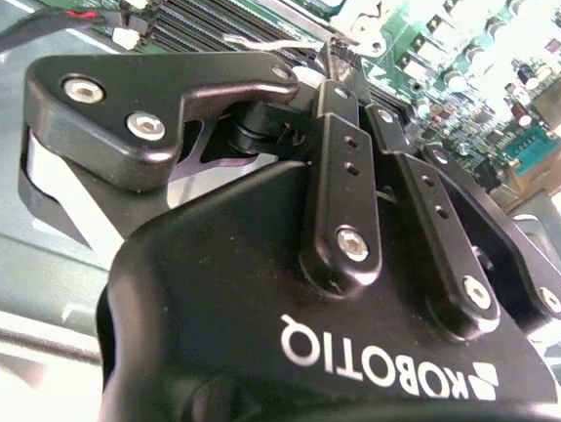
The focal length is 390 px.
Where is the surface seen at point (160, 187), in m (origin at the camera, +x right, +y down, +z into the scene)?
(-0.023, -0.005, 0.077)

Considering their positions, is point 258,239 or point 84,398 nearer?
point 258,239

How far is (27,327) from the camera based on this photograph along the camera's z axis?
97mm

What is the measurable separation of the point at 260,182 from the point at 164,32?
14.7cm

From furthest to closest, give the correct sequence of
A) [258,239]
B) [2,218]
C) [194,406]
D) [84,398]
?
[84,398]
[2,218]
[258,239]
[194,406]

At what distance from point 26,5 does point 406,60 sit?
7.18 inches

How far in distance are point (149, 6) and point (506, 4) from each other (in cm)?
16.0

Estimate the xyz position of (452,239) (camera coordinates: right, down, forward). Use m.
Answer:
(0.035, 0.006, 0.077)

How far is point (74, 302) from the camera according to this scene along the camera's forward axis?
11.4 centimetres

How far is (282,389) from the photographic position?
0.159ft

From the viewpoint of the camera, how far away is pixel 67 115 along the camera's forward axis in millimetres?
66

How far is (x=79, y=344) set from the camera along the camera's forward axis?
0.100m

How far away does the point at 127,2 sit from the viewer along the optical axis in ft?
0.593

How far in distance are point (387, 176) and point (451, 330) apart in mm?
42

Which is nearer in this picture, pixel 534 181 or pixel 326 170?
pixel 326 170

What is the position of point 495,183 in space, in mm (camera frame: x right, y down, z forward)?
(123, -16, 217)

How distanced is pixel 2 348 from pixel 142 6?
14.1cm

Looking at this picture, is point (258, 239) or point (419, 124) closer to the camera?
point (258, 239)

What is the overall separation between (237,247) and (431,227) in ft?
0.133

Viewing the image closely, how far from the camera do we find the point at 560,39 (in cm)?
17.8

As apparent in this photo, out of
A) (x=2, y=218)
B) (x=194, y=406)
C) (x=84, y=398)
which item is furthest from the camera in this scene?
(x=84, y=398)

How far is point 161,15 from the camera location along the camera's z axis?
0.182 meters

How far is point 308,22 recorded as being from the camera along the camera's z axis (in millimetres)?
181
